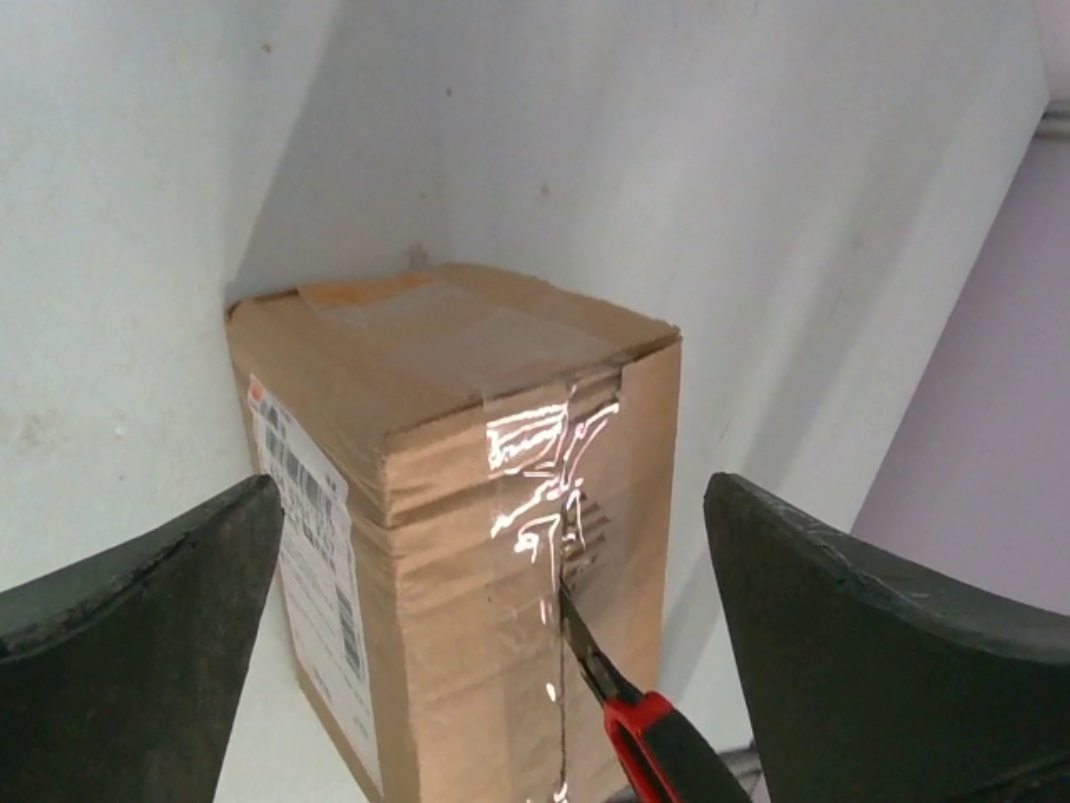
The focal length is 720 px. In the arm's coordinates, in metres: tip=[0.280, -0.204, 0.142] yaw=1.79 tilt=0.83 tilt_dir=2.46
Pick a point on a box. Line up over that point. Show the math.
Box: at (460, 392)
Going straight down, the gripper lands at: (453, 465)
Gap right in the picture: about 0.009 m
Gap up in the picture: about 0.012 m
Picture right, in the arm's axes = (cos(yaw), sin(yaw)) = (cos(1.79), sin(1.79)) = (-0.217, 0.976)
Picture up, in the arm's axes = (-sin(yaw), cos(yaw)) = (-0.976, -0.217)
Move = gap right * picture right + gap up * picture up = 0.009 * (-0.217, 0.976) + 0.012 * (-0.976, -0.217) = (-0.014, 0.006) m
Goal = tip + move = (0.280, -0.204) + (-0.014, 0.006) = (0.266, -0.198) m
Length of the move = sqrt((-0.014)^2 + 0.006^2) = 0.015 m
Already lined up (within 0.02 m)? 0.015 < 0.02, so yes
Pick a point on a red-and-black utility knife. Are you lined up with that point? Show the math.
Red-and-black utility knife: at (677, 773)
Going straight down, the gripper lands at: (453, 465)
Gap right in the picture: about 0.033 m
Gap up in the picture: about -0.080 m
Picture right, in the arm's axes = (cos(yaw), sin(yaw)) = (cos(1.79), sin(1.79)) = (-0.217, 0.976)
Picture up, in the arm's axes = (-sin(yaw), cos(yaw)) = (-0.976, -0.217)
Move = gap right * picture right + gap up * picture up = 0.033 * (-0.217, 0.976) + (-0.080) * (-0.976, -0.217) = (0.071, 0.050) m
Goal = tip + move = (0.280, -0.204) + (0.071, 0.050) = (0.351, -0.154) m
Length of the move = sqrt(0.071^2 + 0.050^2) = 0.087 m
Lined up (within 0.02 m)? 0.087 >= 0.02, so no
